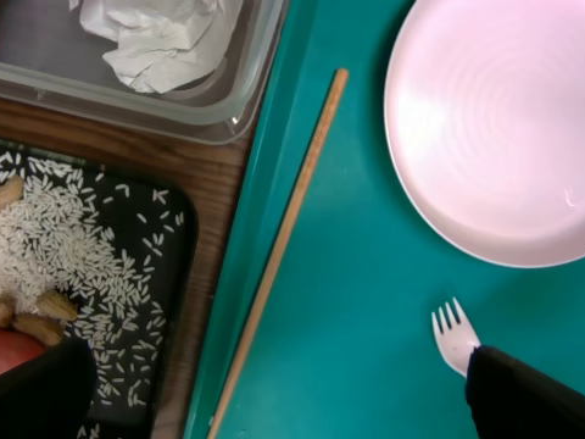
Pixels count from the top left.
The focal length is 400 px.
depth from camera for point (527,27)
Answer in inches.

9.2 in

Work out how far point (35,35) is from the camera's viewpoint. Answer in inches.

7.6 in

Camera distance of point (419,137), in inches?

9.2 in

